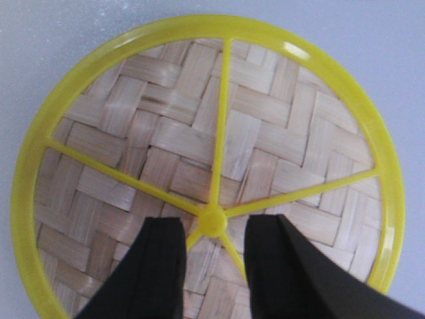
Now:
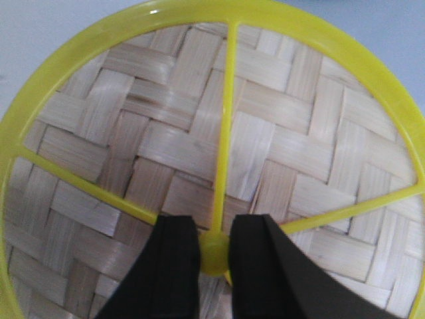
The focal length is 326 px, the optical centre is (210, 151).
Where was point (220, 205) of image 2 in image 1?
moved
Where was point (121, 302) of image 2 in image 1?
on the gripper
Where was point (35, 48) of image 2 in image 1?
out of view
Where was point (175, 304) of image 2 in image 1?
on the gripper
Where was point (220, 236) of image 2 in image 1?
moved
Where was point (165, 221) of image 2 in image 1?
on the gripper
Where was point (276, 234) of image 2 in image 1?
on the gripper
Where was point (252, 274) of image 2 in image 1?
on the gripper
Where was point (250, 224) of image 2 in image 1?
on the gripper
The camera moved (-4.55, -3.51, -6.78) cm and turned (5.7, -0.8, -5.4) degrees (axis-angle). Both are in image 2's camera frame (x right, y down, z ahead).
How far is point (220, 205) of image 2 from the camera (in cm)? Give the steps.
In image 1: it moved, so can't triangulate
Depth ≈ 13.4 cm
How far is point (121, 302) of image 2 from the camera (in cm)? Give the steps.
In image 1: it moves with the camera, so can't triangulate
Depth ≈ 7.5 cm
